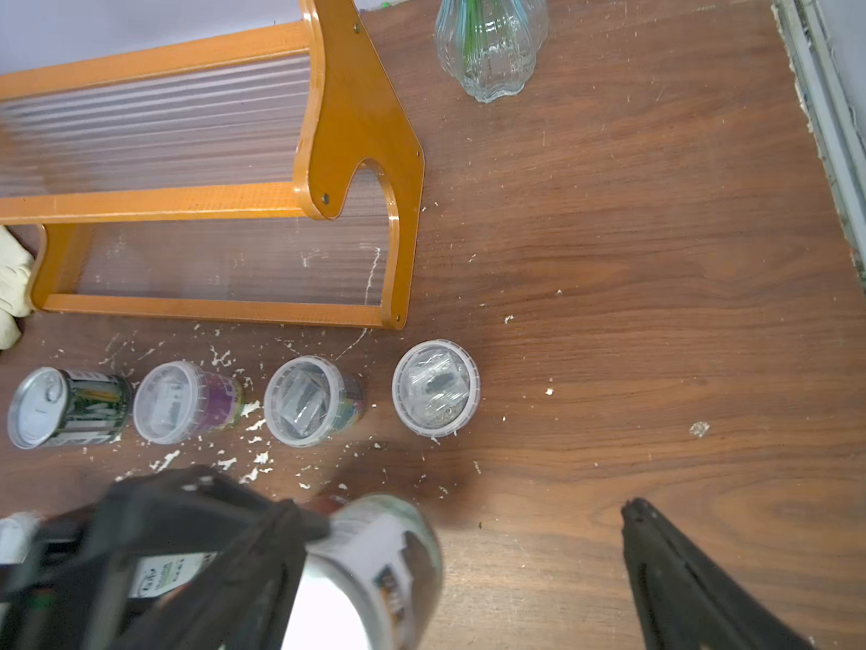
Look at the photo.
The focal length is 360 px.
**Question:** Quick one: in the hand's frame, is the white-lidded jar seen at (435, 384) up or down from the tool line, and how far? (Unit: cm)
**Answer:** down: 8.4 cm

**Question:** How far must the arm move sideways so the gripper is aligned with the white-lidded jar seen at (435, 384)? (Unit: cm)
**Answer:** left: 1.9 cm

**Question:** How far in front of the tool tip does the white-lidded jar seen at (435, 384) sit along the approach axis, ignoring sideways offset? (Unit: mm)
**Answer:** 170 mm

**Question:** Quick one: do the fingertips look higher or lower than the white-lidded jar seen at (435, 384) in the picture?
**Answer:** lower

